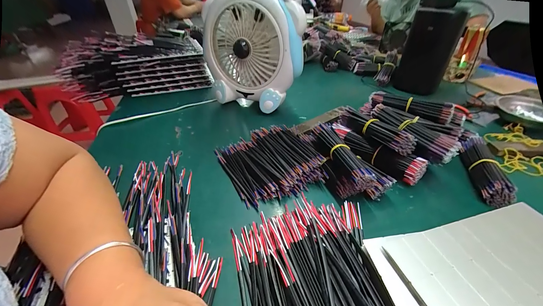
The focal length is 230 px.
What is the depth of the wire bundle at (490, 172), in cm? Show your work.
Opposite edges: (463, 140), (507, 205)
Physical span ≈ 12.9 cm
Span in pixels = √((507 − 463)² + (205 − 140)²) = 78 px
Distance from the camera = focal length × physical span / span in pixels = 230 × 12.9 / 78 = 38.0 cm
